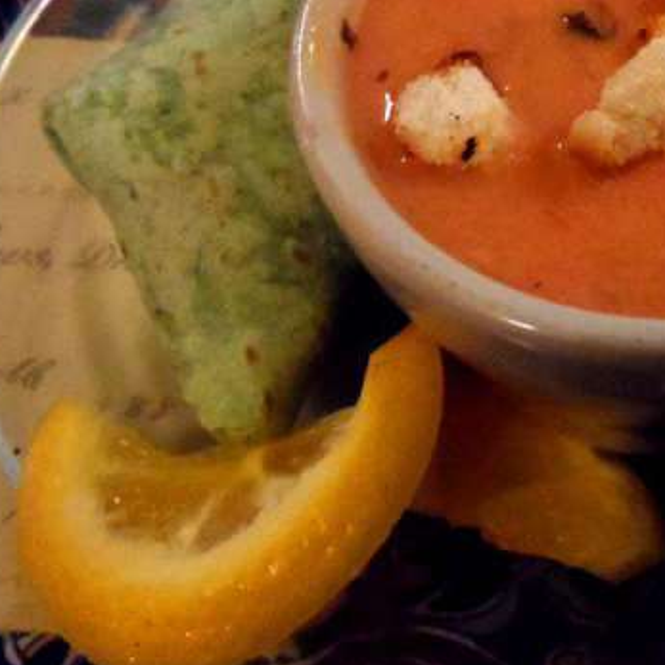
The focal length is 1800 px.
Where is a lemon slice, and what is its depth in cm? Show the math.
Position in the image: (221, 524)
Endpoints: (41, 593), (439, 428)
Apparent size = √((439 − 41)² + (593 − 428)²) = 431 px
Actual size ≈ 6.3 cm
Distance from the camera = focal length × actual size / apparent size = 1800 × 6.3 / 431 = 26.3 cm
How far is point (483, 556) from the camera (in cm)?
28.6
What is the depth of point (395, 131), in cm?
28.3
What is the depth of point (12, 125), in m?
0.349
